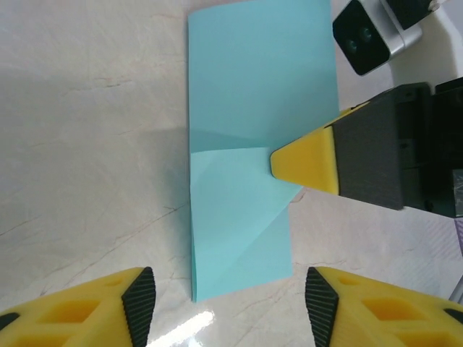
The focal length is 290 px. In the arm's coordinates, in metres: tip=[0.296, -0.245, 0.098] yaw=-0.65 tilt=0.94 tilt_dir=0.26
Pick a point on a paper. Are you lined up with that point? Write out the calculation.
Paper: pixel (262, 64)
Where the gripper would land if it went straight down: (133, 266)
Error right in the image ≈ 0.066 m
Error up in the image ≈ 0.132 m
Image right, in the arm's axes = (cos(yaw), sin(yaw)) = (cos(-0.65), sin(-0.65)) = (0.796, -0.605)
Image up, in the arm's axes = (-sin(yaw), cos(yaw)) = (0.605, 0.796)
Move = error right × image right + error up × image up = 0.066 × (0.796, -0.605) + 0.132 × (0.605, 0.796) = (0.132, 0.065) m
New position = tip + move = (0.296, -0.245) + (0.132, 0.065) = (0.428, -0.180) m
Length of the move = √(0.132² + 0.065²) = 0.147 m
Lined up (within 0.02 m)? 0.147 ≥ 0.02, so no
